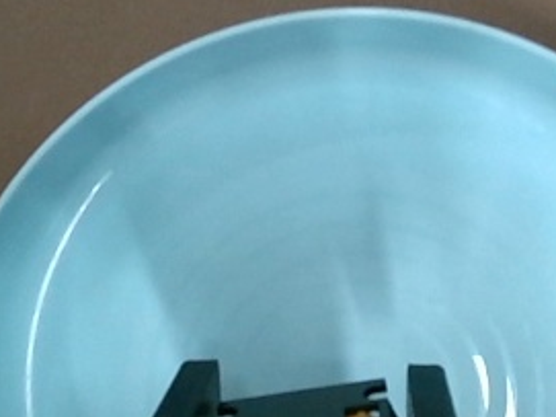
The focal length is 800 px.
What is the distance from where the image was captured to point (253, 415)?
14.6 centimetres

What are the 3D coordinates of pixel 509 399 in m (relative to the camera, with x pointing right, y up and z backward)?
(0.056, -0.045, -0.189)

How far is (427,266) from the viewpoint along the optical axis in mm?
185

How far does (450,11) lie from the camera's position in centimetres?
17.6

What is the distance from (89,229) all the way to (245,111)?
4.5cm

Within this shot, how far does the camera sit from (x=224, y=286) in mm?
189

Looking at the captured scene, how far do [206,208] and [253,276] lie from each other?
0.019 m

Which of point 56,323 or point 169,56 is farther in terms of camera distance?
point 56,323

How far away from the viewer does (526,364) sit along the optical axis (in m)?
0.187

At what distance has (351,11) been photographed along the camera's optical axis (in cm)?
16.1

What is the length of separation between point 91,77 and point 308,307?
0.073m

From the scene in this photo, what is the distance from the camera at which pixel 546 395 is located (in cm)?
18.8

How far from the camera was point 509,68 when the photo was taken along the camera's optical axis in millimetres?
165

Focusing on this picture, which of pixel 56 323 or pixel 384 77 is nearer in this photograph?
pixel 384 77

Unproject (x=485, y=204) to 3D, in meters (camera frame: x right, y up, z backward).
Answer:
(0.048, 0.001, -0.180)

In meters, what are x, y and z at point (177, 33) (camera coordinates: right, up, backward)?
(-0.023, 0.040, -0.183)

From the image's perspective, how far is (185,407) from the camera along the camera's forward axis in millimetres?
147

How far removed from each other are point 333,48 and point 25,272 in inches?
3.34

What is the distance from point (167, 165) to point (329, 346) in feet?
0.185

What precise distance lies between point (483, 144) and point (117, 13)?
0.290 feet
